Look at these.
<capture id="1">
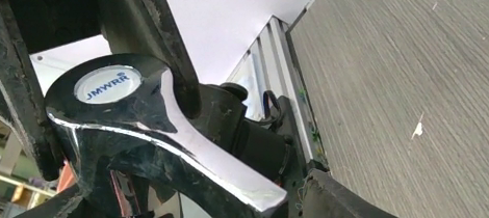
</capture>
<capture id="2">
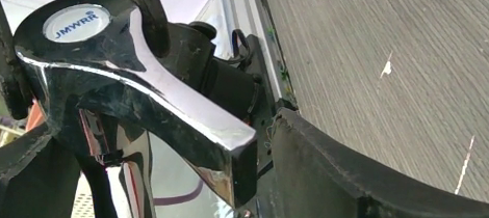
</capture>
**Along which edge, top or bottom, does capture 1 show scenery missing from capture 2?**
top

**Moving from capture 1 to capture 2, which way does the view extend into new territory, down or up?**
down

